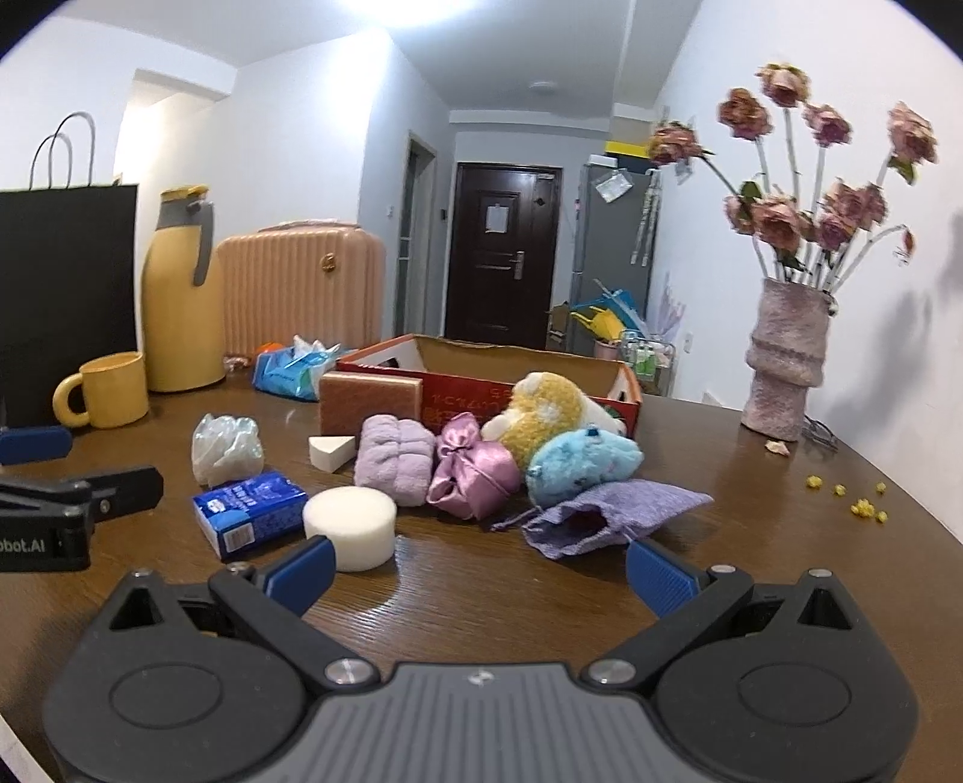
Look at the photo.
If someone pokes the left side of the round white sponge from the camera's perspective, does it slide farther or closer with respect to the yellow plush toy at (546,406)?
A) farther
B) closer
Answer: B)
Was the camera aimed too far left to have the purple knit cloth at (630,509) centred?
A) yes
B) no
Answer: A)
